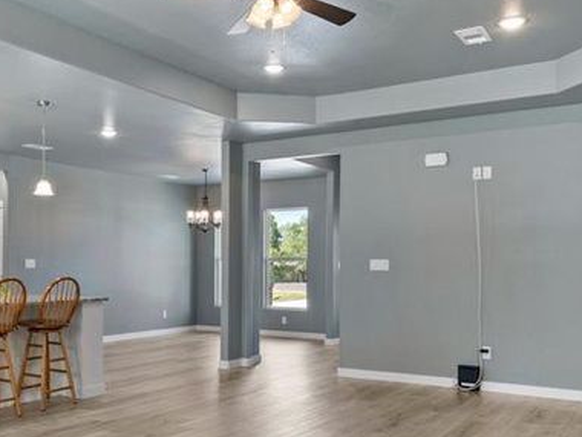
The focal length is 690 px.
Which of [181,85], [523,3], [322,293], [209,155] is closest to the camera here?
[523,3]

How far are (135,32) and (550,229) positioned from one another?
13.0 feet

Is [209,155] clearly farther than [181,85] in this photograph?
Yes

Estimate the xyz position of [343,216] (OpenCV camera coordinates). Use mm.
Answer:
(539, -5, 7383)

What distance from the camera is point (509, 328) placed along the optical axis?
6432mm

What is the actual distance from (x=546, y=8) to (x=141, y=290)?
7.92m

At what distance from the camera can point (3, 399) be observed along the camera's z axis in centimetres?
528

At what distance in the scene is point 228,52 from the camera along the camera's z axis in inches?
215

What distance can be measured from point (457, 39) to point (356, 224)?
253 cm

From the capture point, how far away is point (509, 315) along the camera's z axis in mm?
6442

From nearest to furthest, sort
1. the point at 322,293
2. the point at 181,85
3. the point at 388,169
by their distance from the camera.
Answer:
the point at 181,85 < the point at 388,169 < the point at 322,293

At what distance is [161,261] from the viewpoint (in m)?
11.5

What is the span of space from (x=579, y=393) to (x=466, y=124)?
260cm

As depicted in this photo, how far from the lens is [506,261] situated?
256 inches

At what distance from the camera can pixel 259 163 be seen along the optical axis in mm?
8133

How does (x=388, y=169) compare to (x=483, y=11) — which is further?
(x=388, y=169)

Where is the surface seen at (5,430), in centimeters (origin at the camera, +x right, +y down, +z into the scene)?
(-198, 146, 457)

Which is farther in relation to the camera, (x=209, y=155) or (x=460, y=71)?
(x=209, y=155)

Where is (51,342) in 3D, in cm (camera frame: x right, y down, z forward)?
(-204, 106, 568)

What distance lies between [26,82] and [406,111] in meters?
3.37

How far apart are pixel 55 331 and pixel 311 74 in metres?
3.10

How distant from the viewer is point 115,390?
20.2 ft

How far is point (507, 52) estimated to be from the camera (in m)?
5.62
